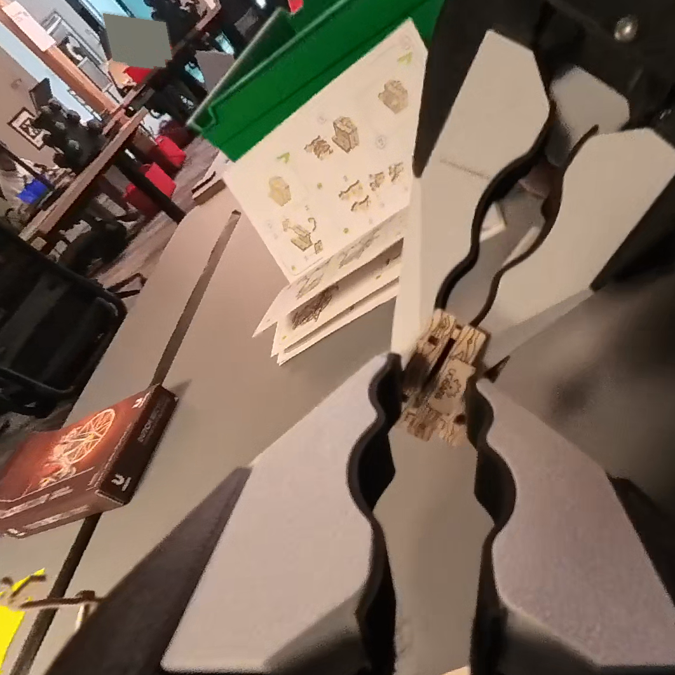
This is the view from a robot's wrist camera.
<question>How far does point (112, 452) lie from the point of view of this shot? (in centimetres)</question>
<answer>37.7 cm</answer>
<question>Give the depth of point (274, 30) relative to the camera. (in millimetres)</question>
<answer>589 mm</answer>
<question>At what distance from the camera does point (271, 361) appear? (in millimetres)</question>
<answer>356 mm</answer>
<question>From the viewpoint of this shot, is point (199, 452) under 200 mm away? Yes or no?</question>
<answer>no</answer>
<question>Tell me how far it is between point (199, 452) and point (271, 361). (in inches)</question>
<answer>2.9 in</answer>
